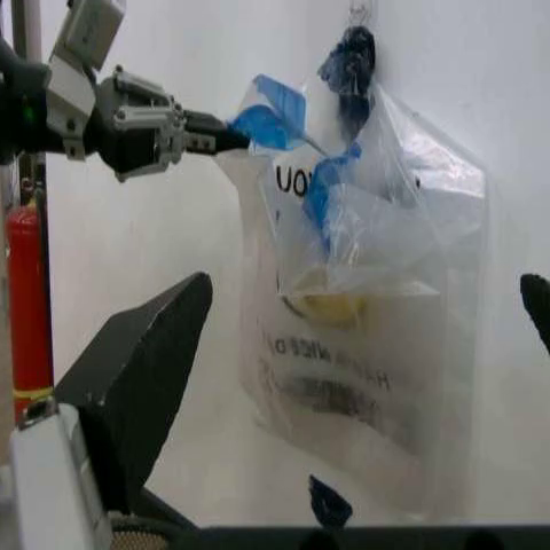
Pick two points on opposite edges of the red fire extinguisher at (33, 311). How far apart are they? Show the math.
True size ≈ 9.4 cm
Edge pixels: (9, 312), (48, 311)
Size in the image = √((48 - 9)² + (312 - 311)²) = 39 px
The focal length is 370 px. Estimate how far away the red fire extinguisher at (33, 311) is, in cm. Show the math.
Distance = focal length · true size / size in the image = 370 · 9.4 / 39 = 89.2 cm
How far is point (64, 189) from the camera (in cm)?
79.3
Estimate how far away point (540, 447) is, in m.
0.358
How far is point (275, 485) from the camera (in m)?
0.536
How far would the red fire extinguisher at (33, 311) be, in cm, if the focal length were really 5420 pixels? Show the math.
Distance = focal length · true size / size in the image = 5420 · 9.4 / 39 = 1306.4 cm
